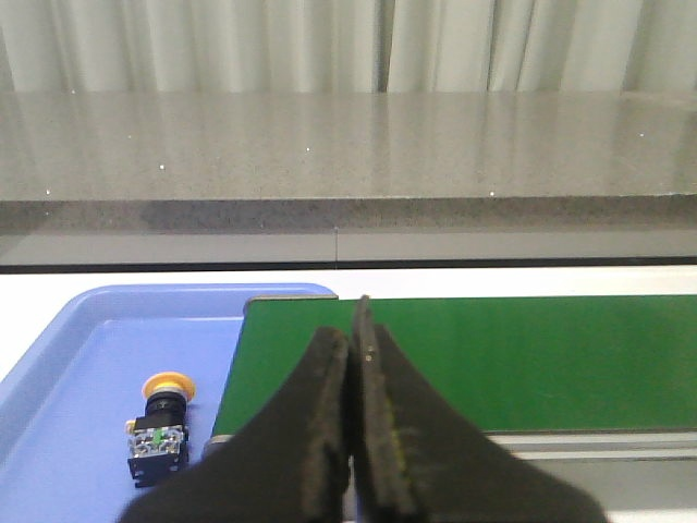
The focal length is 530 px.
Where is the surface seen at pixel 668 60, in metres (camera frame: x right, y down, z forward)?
(0.687, -0.381, 1.161)

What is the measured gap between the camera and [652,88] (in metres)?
1.186

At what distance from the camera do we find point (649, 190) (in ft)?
1.997

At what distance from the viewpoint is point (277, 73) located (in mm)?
1168

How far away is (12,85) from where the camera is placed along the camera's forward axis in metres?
1.149

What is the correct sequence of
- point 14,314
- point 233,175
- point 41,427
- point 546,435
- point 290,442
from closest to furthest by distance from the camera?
1. point 290,442
2. point 546,435
3. point 41,427
4. point 14,314
5. point 233,175

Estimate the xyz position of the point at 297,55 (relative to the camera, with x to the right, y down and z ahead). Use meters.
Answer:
(-0.111, -0.391, 1.149)

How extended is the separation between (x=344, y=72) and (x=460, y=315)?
2.800 feet

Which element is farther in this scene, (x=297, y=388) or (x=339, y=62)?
(x=339, y=62)

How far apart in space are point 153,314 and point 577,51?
1.036 m

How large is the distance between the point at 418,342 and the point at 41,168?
21.88 inches

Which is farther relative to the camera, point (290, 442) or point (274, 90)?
point (274, 90)

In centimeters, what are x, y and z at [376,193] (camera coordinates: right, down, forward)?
(3.1, -5.0, 61.0)

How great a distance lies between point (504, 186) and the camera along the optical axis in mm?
626

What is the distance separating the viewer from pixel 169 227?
610 millimetres

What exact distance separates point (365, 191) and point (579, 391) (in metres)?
0.334

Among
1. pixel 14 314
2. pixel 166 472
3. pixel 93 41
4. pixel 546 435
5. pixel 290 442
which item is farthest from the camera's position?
pixel 93 41

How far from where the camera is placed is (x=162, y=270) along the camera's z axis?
25.21 inches

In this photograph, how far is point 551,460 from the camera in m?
0.330

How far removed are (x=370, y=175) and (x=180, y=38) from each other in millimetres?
687

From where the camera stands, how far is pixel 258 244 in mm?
626

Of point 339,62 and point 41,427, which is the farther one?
point 339,62

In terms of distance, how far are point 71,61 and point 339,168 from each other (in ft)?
2.582
